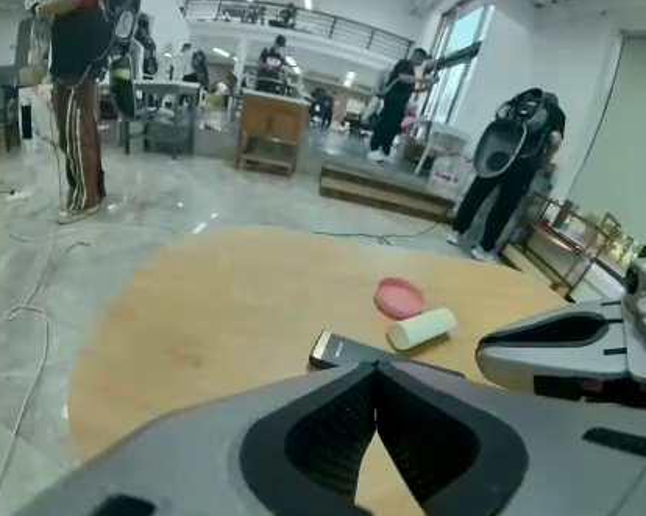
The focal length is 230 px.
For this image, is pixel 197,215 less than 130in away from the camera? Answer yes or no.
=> Yes
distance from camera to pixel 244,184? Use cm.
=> 194.7cm
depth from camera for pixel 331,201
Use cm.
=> 202.8cm
